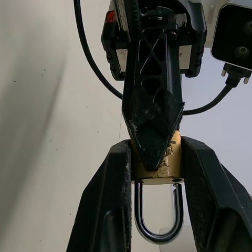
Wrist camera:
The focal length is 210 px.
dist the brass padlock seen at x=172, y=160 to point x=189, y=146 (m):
0.009
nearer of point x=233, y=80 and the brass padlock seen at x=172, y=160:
brass padlock seen at x=172, y=160
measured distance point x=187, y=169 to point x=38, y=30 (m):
0.268
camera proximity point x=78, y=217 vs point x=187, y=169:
point x=78, y=217
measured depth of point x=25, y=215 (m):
0.193
